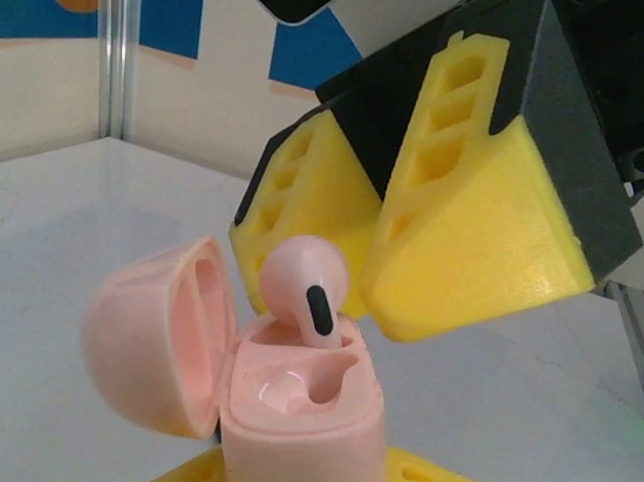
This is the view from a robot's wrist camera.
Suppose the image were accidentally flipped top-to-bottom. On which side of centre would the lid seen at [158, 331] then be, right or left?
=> left
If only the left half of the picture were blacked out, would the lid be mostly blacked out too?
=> yes
